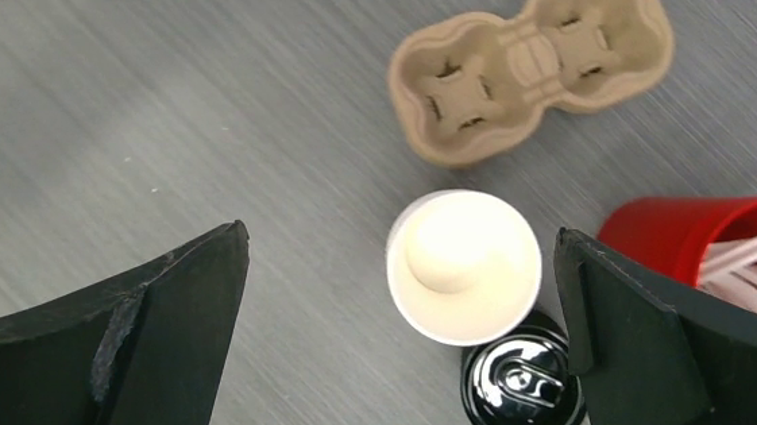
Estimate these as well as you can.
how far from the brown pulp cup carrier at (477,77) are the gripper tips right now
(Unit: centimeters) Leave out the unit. 30.3
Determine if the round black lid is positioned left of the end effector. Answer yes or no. no
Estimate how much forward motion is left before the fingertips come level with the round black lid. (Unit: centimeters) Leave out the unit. 4.0
